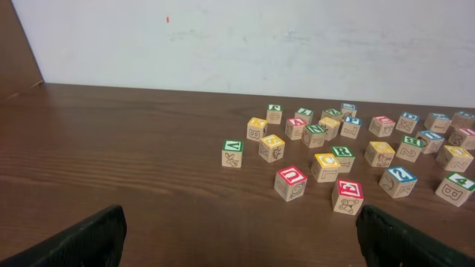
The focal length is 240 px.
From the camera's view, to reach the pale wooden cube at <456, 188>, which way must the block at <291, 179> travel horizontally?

right

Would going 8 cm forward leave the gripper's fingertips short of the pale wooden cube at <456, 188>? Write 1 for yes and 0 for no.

1

